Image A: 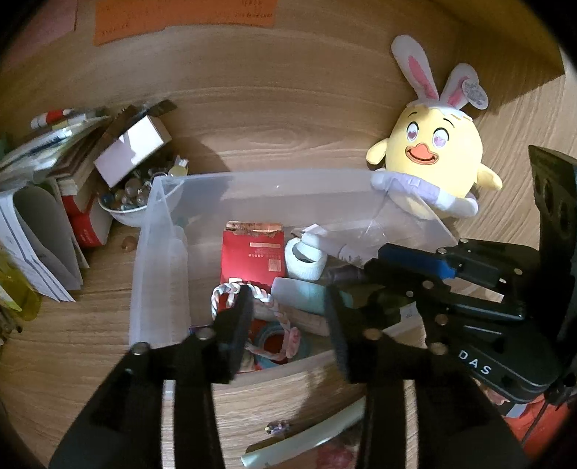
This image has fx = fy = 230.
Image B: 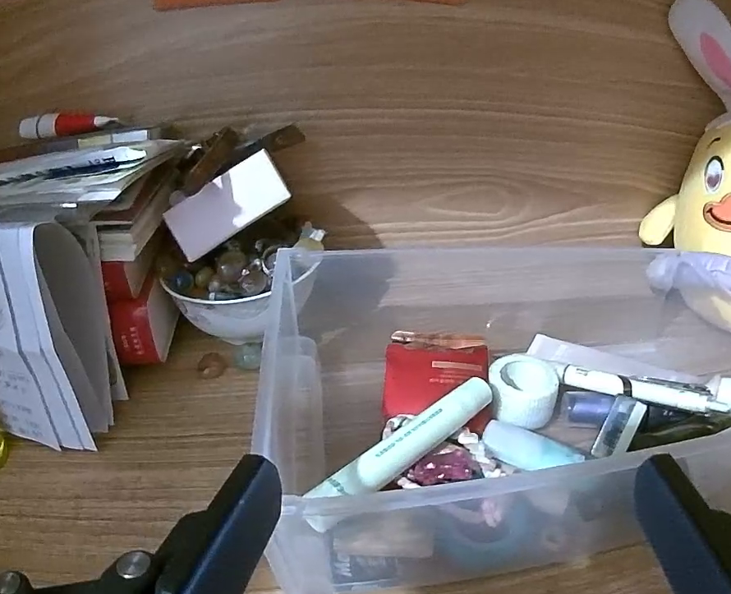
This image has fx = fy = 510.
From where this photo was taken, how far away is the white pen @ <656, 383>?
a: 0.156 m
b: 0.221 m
b
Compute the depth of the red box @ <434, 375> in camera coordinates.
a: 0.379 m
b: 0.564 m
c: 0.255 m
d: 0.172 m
c
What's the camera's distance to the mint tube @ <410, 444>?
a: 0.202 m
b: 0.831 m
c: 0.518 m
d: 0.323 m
a
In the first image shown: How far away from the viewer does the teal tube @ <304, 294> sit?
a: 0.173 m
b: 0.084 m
a
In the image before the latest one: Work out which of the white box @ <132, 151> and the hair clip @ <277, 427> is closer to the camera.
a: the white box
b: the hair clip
b
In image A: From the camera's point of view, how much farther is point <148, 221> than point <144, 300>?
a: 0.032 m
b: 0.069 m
a
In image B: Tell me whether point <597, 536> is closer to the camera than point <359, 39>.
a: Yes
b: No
a
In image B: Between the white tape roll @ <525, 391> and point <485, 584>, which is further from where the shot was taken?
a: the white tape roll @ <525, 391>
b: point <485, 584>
a
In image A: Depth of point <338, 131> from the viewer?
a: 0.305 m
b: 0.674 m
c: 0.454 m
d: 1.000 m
a
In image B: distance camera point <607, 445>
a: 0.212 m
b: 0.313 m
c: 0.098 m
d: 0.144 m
a
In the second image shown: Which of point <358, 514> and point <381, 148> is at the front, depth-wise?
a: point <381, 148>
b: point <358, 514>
b
